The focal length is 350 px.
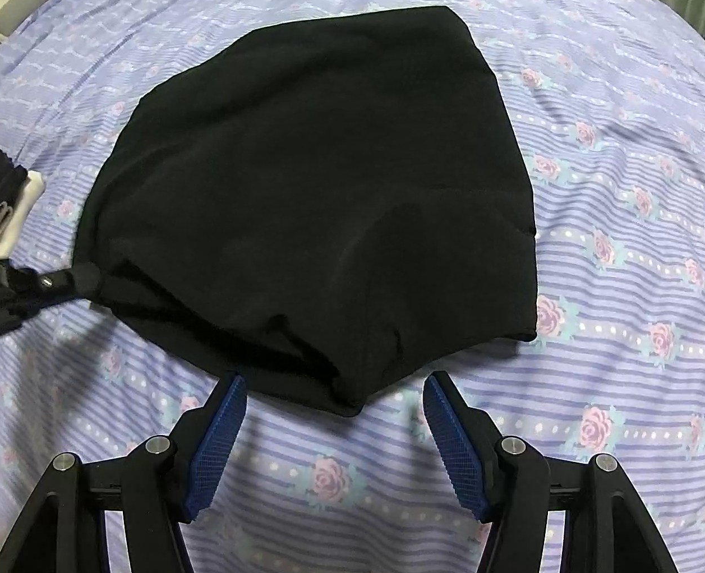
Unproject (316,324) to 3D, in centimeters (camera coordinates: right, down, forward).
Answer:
(-1.4, 1.5, 13.7)

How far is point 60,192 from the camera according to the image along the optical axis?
0.277 m

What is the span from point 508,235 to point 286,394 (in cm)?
12.4

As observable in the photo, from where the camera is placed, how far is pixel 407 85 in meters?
0.202

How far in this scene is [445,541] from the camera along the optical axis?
0.387 feet

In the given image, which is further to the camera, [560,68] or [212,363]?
[560,68]

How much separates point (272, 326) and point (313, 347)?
2.1 centimetres

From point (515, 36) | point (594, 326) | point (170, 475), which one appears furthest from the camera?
point (515, 36)

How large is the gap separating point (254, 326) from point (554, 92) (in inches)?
10.88

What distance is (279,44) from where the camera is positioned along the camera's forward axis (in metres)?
0.214

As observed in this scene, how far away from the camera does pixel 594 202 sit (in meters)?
0.172

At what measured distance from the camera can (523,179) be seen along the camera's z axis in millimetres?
166

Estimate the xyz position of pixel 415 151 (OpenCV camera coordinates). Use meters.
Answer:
(0.036, -0.076, 0.183)

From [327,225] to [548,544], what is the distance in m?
0.189

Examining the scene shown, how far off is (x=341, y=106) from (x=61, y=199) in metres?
0.318

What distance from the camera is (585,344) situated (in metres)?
0.141

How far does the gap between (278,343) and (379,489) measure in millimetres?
79

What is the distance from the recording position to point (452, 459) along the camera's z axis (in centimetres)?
8.9

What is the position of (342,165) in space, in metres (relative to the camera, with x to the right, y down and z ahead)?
(-0.005, -0.067, 0.183)

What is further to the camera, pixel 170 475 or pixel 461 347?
pixel 461 347

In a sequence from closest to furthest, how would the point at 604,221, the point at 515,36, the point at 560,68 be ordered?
1. the point at 604,221
2. the point at 560,68
3. the point at 515,36

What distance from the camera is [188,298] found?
155 mm

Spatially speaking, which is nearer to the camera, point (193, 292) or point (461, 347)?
point (461, 347)
